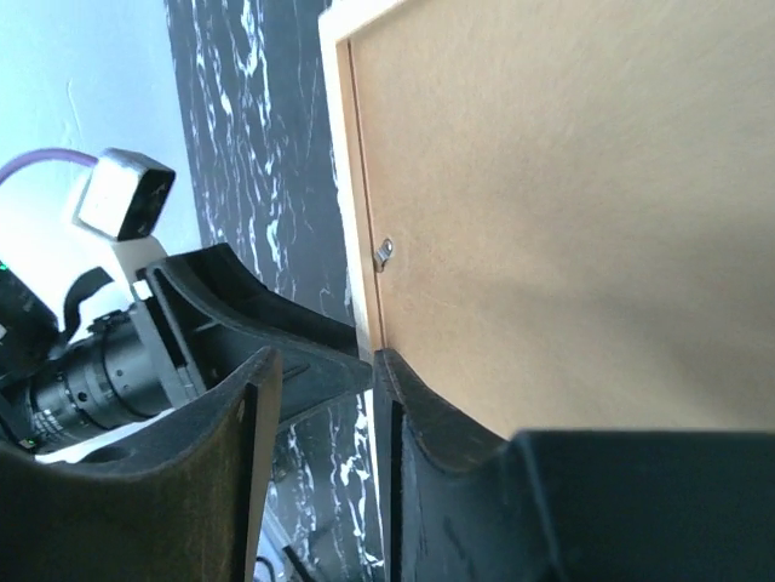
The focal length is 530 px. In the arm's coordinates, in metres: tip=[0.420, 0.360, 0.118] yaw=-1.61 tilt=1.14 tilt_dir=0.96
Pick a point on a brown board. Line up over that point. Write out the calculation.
Brown board: at (601, 148)
Spot straight below the gripper: (534, 304)
Offset right in the picture ≈ 0.018 m
Offset up in the picture ≈ 0.056 m
Picture right, in the arm's axes = (cos(yaw), sin(yaw)) = (cos(-1.61), sin(-1.61)) = (-0.039, -0.999)
Picture up, in the arm's axes = (-sin(yaw), cos(yaw)) = (0.999, -0.039)
Move = offset right * picture right + offset up * picture up = 0.018 * (-0.039, -0.999) + 0.056 * (0.999, -0.039) = (0.055, -0.020) m
Target = tip + move = (0.420, 0.360) + (0.055, -0.020) = (0.475, 0.340) m
Distance to move = sqrt(0.055^2 + (-0.020)^2) = 0.059 m
Lined up before the move (within 0.02 m)? 0.059 >= 0.02, so no
